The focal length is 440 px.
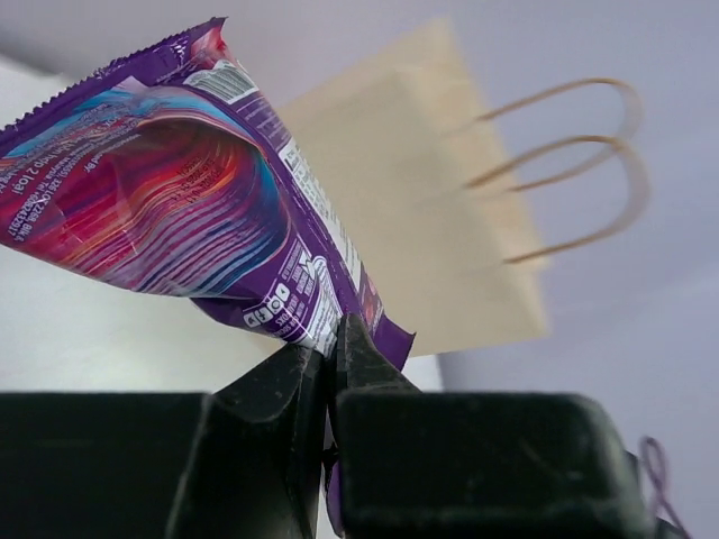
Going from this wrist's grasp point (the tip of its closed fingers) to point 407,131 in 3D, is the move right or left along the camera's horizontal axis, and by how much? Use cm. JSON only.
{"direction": "right", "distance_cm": 4.3}

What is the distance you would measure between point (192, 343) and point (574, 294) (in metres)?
0.673

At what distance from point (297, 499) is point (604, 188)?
2.878ft

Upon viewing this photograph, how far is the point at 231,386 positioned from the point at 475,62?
507 mm

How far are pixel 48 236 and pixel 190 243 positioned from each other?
29 millimetres

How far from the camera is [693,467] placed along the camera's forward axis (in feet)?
2.242

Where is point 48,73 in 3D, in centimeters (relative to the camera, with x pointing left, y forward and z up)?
(27.2, 39.3, 18.0)

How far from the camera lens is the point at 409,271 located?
376 millimetres

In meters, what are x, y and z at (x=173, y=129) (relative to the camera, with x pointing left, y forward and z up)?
(0.044, 0.108, 0.036)

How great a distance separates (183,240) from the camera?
4.08 inches

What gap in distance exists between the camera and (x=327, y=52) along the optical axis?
1.450ft

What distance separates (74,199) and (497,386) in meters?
0.880

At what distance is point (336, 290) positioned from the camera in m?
0.136

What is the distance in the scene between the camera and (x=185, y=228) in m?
0.104

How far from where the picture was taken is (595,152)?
2.409 feet

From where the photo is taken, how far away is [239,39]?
1.365ft

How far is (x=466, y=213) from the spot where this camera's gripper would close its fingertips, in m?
0.202

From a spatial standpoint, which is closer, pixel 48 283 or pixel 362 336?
pixel 362 336

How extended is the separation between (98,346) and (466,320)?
12.58 inches

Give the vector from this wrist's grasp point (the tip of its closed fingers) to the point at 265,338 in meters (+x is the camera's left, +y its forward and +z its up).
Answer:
(0.096, 0.376, -0.060)

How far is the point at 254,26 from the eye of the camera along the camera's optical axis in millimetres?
403

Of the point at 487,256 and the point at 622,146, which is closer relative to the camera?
the point at 487,256

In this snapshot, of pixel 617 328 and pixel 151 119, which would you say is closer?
pixel 151 119

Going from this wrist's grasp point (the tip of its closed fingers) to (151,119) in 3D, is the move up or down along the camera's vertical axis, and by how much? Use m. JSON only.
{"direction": "up", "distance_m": 0.054}

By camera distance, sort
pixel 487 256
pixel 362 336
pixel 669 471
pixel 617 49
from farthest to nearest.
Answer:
pixel 669 471 → pixel 617 49 → pixel 487 256 → pixel 362 336

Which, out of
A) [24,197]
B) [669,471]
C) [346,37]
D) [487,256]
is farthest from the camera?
[669,471]

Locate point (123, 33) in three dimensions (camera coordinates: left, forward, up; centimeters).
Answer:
(20.1, 38.5, 21.2)
